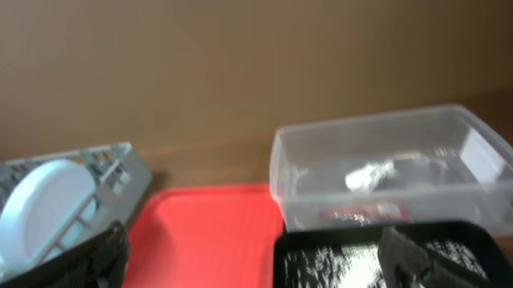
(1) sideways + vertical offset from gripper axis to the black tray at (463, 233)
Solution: Right: 10.9 in, then down: 7.0 in.
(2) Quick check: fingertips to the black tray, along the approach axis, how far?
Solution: 7.5 in.
